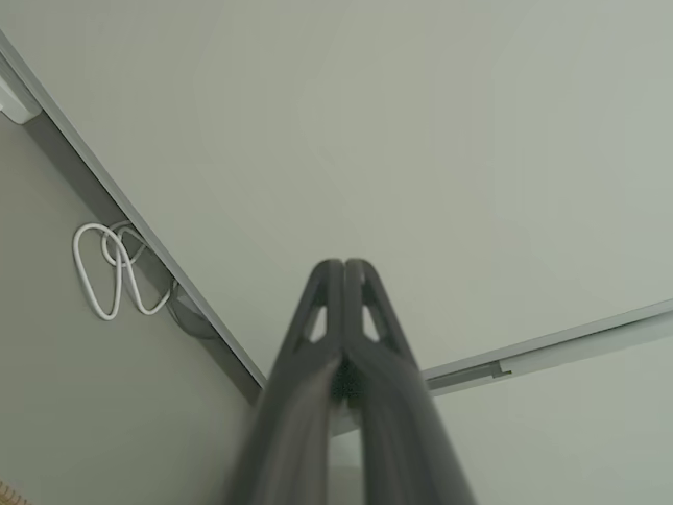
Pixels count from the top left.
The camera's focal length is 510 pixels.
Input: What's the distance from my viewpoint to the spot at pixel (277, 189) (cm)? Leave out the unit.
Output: 75.0
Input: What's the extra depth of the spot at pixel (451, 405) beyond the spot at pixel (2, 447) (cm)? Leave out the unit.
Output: 40.7
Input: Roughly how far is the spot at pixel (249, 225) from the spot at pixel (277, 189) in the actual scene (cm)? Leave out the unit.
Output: 7.9
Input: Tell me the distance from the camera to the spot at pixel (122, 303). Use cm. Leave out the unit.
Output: 81.0
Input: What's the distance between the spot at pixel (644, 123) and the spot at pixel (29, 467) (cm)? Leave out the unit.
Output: 86.6
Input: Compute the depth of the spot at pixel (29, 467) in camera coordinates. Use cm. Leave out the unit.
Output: 58.9
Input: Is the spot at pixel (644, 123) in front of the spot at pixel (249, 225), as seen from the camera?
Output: yes
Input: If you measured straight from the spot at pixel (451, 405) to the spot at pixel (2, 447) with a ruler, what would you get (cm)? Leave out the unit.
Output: 71.8
